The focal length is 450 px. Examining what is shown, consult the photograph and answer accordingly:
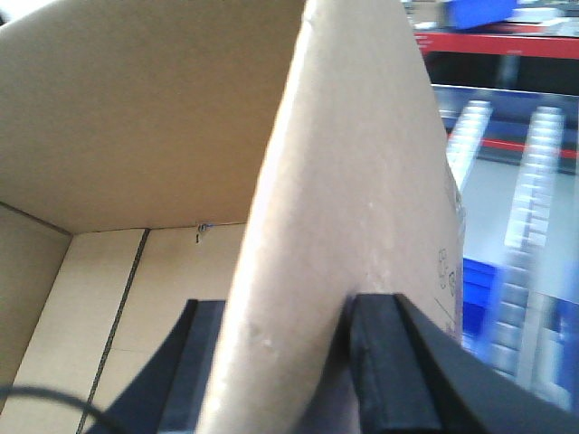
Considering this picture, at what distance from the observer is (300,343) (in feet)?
0.29

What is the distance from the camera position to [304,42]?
0.365 feet

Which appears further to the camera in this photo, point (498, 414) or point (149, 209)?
point (149, 209)

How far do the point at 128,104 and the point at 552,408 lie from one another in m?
0.25

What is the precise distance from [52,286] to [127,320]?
0.375 feet

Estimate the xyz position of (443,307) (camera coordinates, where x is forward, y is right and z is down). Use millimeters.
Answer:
(220, 75, 52)

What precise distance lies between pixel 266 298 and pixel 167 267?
1.119 feet

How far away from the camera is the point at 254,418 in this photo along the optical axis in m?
0.07

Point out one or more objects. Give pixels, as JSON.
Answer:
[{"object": "red beam", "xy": [507, 41]}]

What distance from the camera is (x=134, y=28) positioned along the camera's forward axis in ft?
0.63

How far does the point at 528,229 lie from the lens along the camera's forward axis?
0.69 meters

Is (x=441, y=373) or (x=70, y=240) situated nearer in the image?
(x=441, y=373)

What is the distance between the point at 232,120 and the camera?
10.30 inches

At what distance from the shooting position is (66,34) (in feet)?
0.68

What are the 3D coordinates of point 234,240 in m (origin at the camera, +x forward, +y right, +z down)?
(0.394, -0.047, 0.035)

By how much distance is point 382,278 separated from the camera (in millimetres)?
133

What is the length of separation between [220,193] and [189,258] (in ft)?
0.27

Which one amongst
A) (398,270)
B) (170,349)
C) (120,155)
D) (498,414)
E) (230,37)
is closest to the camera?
(498,414)
